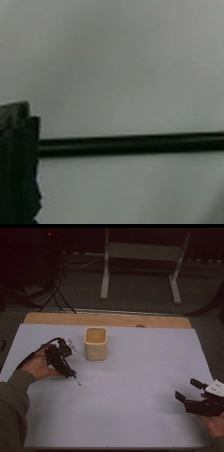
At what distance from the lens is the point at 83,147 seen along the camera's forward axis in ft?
0.502

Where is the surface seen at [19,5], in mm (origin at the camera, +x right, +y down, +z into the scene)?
(-28, -33, 161)

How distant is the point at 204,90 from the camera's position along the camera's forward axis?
0.483 feet

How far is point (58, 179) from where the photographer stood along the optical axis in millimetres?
155

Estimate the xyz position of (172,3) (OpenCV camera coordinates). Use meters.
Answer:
(0.019, -0.033, 0.151)

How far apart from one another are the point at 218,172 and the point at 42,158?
0.054 meters

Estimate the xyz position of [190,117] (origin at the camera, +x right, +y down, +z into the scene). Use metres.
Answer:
(0.024, 0.002, 0.147)

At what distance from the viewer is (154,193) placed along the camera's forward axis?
0.148 meters

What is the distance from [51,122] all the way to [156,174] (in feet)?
0.119

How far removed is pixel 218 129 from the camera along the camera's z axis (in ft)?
0.477

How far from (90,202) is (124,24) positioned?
0.182 ft

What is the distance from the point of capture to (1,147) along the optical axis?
0.088 metres

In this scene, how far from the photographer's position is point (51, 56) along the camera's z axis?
0.158m

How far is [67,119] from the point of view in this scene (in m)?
0.155

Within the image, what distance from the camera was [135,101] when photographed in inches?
5.96

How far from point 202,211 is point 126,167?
1.02 inches

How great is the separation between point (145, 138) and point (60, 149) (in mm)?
26
